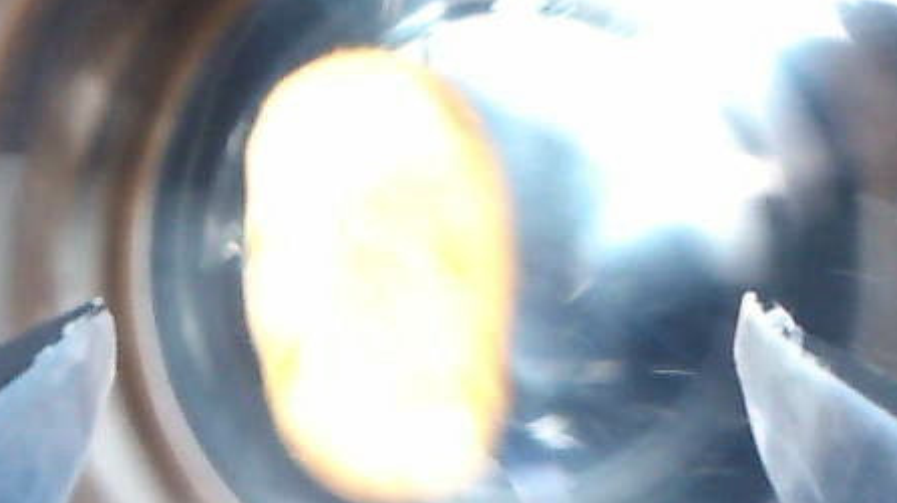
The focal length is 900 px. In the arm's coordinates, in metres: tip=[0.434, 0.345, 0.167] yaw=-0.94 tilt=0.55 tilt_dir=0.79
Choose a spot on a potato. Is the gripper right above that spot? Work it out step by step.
Potato: pixel (379, 276)
Going straight down, the gripper lands at: (472, 353)
Error right in the image: about -0.017 m
Error up in the image: about 0.015 m
Image right, in the arm's axes = (cos(yaw), sin(yaw)) = (cos(-0.94), sin(-0.94)) = (0.590, -0.808)
Image up, in the arm's axes = (-sin(yaw), cos(yaw)) = (0.808, 0.590)
Move = error right * image right + error up * image up = -0.017 * (0.590, -0.808) + 0.015 * (0.808, 0.590) = (0.002, 0.023) m
Goal = tip + move = (0.434, 0.345) + (0.002, 0.023) = (0.436, 0.368) m
Distance to move = sqrt(0.002^2 + 0.023^2) = 0.023 m
Lined up (within 0.02 m)? 0.023 >= 0.02, so no
